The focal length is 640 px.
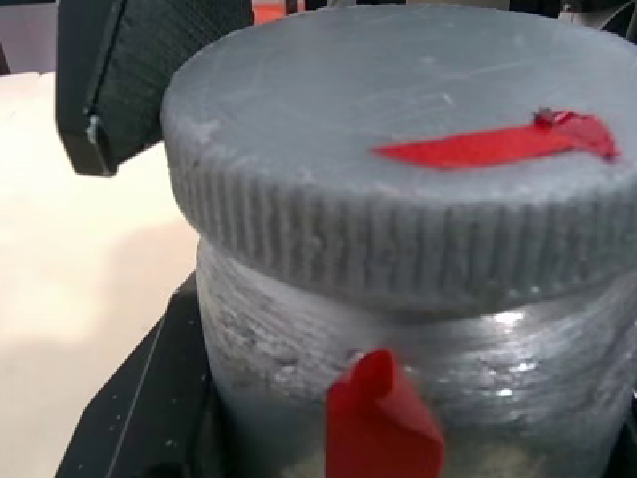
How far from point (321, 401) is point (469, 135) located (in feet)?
0.089

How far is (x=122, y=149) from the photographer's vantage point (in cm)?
6.6

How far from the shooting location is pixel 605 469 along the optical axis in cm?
6.2

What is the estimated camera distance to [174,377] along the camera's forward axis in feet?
0.217

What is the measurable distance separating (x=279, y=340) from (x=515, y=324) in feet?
0.068

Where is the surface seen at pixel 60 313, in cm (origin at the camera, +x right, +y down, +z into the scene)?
(-13.1, 3.8, 32.2)

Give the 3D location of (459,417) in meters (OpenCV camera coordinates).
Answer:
(0.012, 0.016, 0.055)

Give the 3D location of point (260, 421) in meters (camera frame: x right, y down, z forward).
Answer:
(-0.006, 0.018, 0.061)

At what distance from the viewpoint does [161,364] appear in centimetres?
6.8

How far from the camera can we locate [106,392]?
0.218 ft

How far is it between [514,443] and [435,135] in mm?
29

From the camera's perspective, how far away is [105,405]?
6.5 cm

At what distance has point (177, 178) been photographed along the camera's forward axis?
0.058 meters

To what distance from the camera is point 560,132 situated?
55 mm

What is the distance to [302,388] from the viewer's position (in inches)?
2.26
